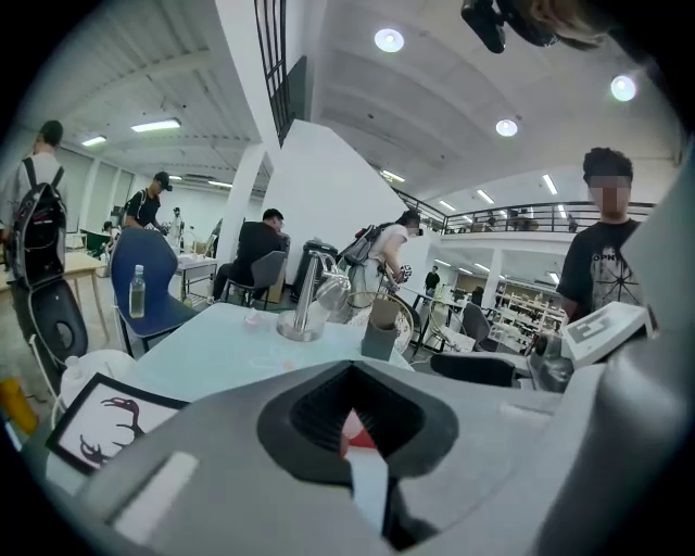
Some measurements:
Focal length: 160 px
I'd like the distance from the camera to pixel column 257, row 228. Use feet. 4.4 feet
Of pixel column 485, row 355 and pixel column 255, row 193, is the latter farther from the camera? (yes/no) Yes
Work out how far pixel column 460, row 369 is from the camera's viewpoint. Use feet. 0.5 feet
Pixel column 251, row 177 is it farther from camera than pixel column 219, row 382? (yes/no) Yes
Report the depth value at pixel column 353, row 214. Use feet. 9.9 feet
